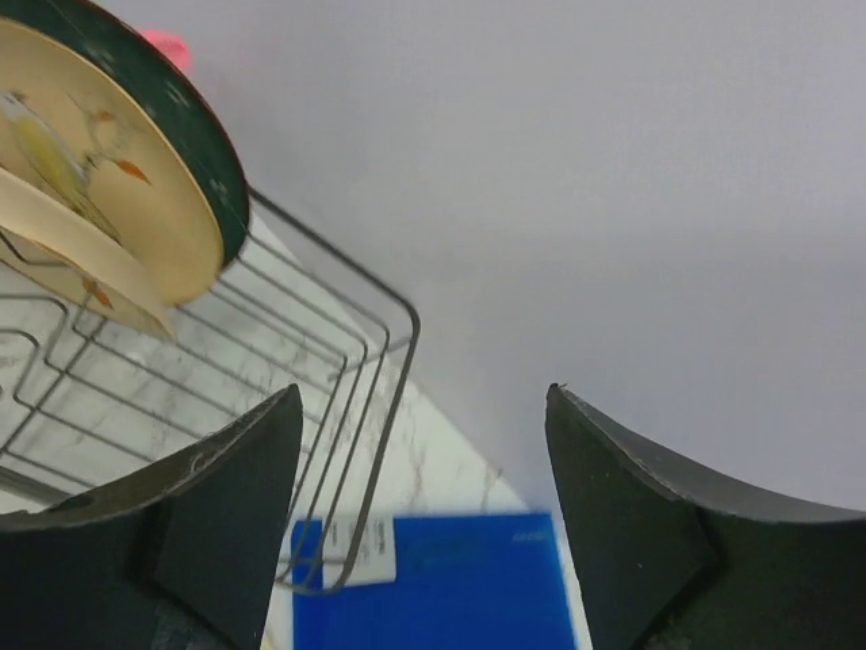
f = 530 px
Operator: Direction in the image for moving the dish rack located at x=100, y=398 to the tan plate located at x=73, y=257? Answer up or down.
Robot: up
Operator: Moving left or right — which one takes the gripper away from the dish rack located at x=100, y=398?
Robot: right
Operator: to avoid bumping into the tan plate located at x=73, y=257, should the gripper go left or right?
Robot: right
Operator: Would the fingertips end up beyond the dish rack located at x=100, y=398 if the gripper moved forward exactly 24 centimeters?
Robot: yep
